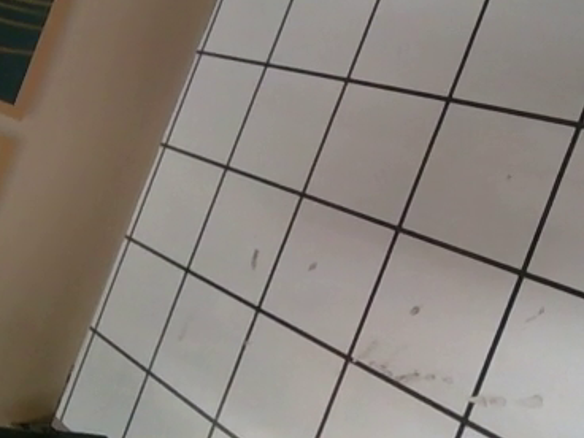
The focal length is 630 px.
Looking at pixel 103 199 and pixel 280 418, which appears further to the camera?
pixel 103 199

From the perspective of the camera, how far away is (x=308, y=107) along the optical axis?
0.536 m

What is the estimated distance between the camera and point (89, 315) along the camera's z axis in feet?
2.221

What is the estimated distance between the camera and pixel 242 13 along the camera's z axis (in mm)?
625

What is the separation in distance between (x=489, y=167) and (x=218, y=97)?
0.979 feet

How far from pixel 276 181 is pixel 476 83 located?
188 mm

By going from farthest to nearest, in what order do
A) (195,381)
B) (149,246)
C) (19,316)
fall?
(19,316), (149,246), (195,381)

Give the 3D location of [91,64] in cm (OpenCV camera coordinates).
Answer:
(-20.0, -15.6, 66.8)

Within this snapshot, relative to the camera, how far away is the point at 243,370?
0.511 metres

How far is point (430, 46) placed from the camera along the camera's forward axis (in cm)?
46.9

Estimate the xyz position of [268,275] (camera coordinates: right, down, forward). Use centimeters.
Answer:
(-1.8, 4.6, 51.8)

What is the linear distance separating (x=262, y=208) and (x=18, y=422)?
1.256 feet

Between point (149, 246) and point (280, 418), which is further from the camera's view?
point (149, 246)

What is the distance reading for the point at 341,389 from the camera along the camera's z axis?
1.462ft

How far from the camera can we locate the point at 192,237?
1.941 feet

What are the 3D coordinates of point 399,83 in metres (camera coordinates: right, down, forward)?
(0.083, -0.104, 0.479)

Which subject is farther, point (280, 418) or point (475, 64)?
point (280, 418)

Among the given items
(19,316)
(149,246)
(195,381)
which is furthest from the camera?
(19,316)

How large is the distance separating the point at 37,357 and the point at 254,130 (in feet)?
1.148

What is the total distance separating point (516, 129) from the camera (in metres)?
0.406

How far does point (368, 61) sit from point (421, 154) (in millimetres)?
102

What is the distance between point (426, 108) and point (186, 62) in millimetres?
302

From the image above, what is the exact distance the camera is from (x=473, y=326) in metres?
0.392
